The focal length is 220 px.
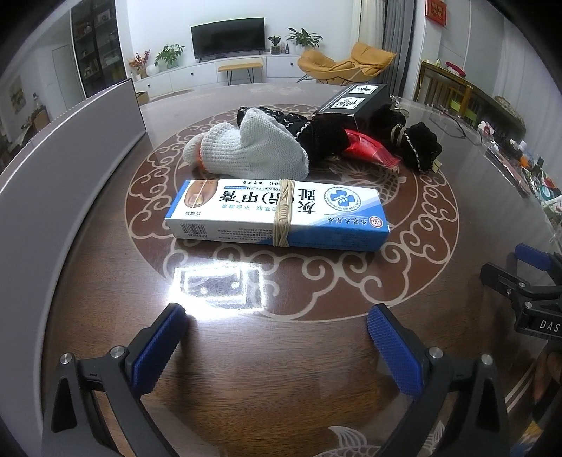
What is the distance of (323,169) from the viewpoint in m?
0.20

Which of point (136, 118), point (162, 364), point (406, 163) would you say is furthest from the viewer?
point (136, 118)

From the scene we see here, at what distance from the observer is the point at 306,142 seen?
0.17 m

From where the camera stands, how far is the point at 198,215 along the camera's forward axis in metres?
0.13

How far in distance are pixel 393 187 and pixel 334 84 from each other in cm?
195.8

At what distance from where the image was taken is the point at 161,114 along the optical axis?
33.2 cm

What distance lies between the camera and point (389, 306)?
119 millimetres

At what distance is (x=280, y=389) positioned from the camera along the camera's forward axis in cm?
9.4

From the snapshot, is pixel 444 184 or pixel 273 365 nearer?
pixel 273 365

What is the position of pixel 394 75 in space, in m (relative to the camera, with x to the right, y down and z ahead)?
(1.356, -1.914, 1.636)

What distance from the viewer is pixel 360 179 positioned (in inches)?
7.56

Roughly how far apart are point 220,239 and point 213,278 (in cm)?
2.7

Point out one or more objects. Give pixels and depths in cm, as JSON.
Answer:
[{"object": "blue-and-white cream box", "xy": [249, 214], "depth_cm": 13.0}, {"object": "table", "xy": [105, 281], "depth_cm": 12.7}]

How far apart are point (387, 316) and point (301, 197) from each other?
0.292 feet

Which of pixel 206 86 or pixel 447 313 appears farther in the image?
pixel 206 86

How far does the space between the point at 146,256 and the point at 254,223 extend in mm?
88

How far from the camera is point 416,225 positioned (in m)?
0.16

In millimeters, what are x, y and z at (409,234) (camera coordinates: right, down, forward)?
(109, -7, 153)
